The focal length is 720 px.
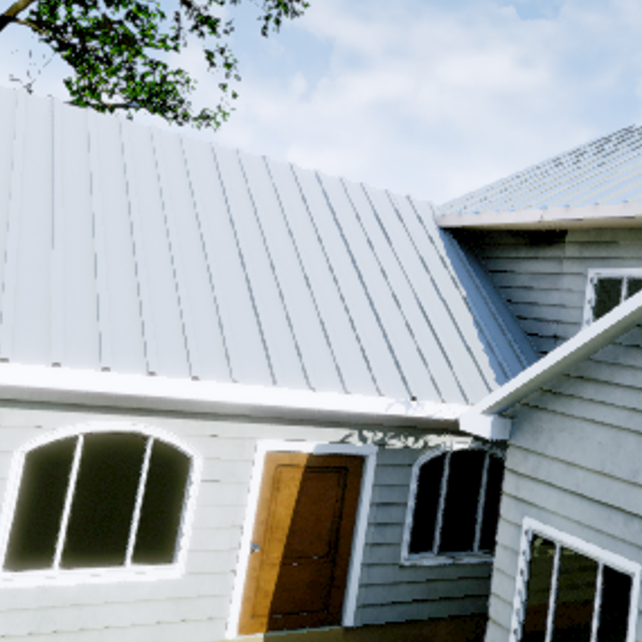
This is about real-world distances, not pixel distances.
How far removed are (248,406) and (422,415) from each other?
2.26 m

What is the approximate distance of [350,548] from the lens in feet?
31.7

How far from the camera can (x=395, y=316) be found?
10381 mm

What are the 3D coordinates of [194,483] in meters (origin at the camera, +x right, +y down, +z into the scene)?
(-1.41, 1.75, 8.44)

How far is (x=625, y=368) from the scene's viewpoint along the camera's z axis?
6.73 metres

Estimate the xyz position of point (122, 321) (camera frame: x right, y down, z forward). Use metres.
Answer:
(-2.13, -0.05, 7.88)

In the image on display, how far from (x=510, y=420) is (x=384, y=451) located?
7.64 feet

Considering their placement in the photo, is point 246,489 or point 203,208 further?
point 203,208

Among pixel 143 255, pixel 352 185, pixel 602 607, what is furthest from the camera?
pixel 352 185

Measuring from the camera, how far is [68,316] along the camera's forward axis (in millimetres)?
7571

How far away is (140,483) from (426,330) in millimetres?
4509

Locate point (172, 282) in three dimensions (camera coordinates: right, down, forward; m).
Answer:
(-1.77, -0.50, 8.65)

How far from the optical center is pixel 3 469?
7.41 metres

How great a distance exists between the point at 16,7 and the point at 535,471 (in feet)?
66.2

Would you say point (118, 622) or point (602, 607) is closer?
point (602, 607)

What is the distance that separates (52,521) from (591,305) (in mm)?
7719

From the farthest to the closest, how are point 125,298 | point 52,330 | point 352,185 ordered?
point 352,185
point 125,298
point 52,330

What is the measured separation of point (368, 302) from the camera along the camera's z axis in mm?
10294

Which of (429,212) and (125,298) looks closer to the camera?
(125,298)

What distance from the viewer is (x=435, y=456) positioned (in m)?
10.3

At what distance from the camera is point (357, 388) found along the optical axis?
8.94 metres

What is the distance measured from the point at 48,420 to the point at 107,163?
12.3 feet

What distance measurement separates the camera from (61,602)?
25.7 ft
